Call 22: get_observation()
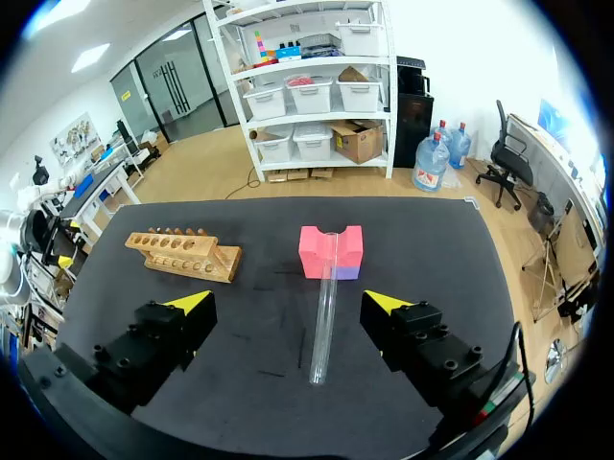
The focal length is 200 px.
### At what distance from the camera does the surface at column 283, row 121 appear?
1.36 m

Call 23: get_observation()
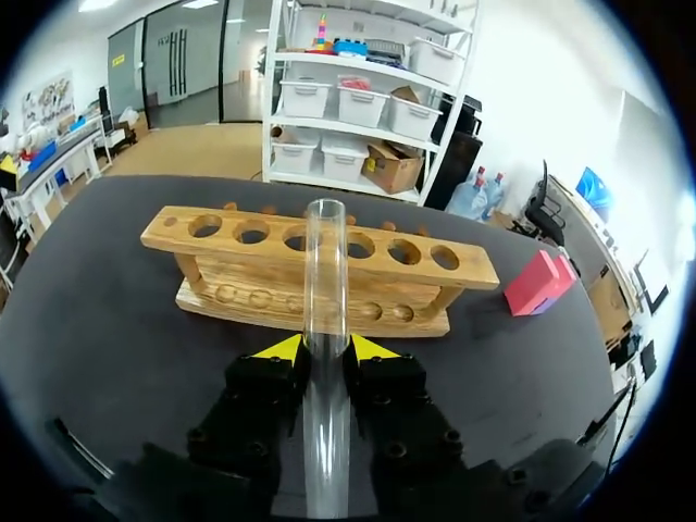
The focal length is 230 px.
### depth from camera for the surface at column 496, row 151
1.64 m

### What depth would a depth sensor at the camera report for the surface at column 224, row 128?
2.56 m

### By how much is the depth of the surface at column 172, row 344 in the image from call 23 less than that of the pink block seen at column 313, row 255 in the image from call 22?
0.11 m

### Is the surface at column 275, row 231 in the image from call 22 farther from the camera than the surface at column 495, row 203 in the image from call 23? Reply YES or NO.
NO

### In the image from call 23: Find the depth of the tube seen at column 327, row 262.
0.10 m

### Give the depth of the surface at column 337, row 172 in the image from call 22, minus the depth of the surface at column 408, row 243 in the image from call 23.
1.60 m

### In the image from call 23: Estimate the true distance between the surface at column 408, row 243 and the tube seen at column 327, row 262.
0.06 m

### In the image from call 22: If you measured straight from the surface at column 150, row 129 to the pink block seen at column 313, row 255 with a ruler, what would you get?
4.91 m

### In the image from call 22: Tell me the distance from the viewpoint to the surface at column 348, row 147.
1.46 m

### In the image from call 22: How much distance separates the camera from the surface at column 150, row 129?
3.31 m

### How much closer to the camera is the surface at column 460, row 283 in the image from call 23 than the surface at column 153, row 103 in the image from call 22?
2.69 m

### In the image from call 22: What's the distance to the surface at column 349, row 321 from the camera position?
0.25 m

